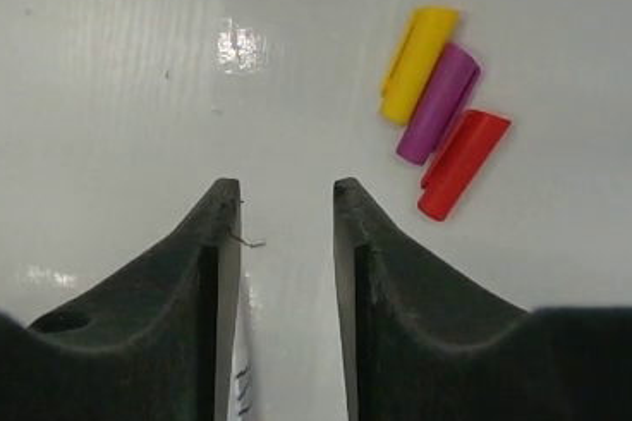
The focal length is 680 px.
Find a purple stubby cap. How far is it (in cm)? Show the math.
Location: (457, 73)
Edges: (412, 162), (466, 53)
Size in the image = sqrt((466 - 412)**2 + (162 - 53)**2) = 122 px
Physical size ~ 4.1 cm
Depth = focal length * physical size / size in the image = 680 * 4.1 / 122 = 22.9 cm
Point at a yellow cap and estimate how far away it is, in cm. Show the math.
Location: (430, 26)
Edges: (385, 117), (440, 7)
Size in the image = sqrt((440 - 385)**2 + (117 - 7)**2) = 123 px
Physical size ~ 4.1 cm
Depth = focal length * physical size / size in the image = 680 * 4.1 / 123 = 22.7 cm
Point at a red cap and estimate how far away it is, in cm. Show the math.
Location: (464, 150)
Edges: (423, 210), (490, 114)
Size in the image = sqrt((490 - 423)**2 + (210 - 114)**2) = 117 px
Physical size ~ 3.9 cm
Depth = focal length * physical size / size in the image = 680 * 3.9 / 117 = 22.7 cm
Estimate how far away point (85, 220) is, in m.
0.26
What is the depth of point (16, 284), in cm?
27.1
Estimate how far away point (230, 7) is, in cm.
24.2
